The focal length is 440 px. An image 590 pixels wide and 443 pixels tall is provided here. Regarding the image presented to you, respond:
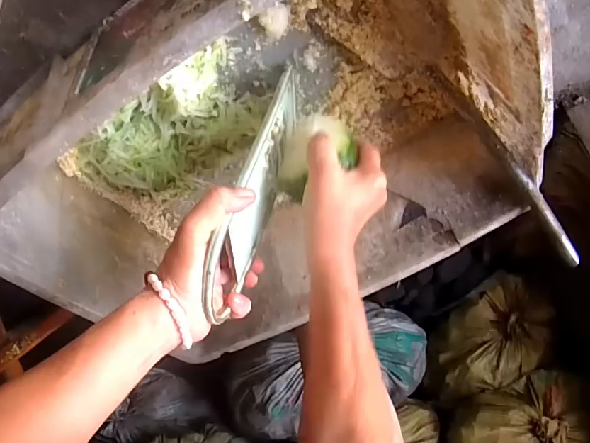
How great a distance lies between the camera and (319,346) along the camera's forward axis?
0.347 m

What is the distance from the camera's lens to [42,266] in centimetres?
34.3

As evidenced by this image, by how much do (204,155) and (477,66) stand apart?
13.04 inches

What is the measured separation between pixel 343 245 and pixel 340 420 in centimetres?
14.1

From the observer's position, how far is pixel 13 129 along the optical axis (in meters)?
0.335

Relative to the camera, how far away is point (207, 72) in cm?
38.7

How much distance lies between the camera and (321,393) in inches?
13.07

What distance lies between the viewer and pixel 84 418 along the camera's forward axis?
22.4cm

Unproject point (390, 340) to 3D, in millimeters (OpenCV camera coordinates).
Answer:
(189, 219, 797)

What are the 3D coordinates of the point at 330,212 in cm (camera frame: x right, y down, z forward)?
(2.9, -0.7, 35.2)

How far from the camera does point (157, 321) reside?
0.274 m

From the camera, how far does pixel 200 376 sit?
955mm

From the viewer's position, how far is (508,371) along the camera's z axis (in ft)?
2.763

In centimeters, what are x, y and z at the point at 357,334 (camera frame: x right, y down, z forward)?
(5.3, 9.0, 34.4)

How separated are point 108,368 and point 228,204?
13.5 centimetres
